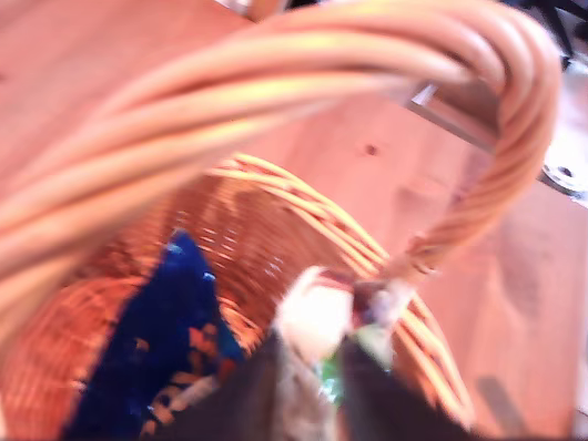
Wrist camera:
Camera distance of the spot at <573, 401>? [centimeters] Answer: 35.5 cm
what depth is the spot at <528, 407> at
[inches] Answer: 13.5 in
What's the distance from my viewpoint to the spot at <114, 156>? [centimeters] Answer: 8.4 cm
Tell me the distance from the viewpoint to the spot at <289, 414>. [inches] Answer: 4.6 in
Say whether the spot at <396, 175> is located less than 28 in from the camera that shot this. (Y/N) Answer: Y
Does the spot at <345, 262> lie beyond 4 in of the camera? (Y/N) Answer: Y
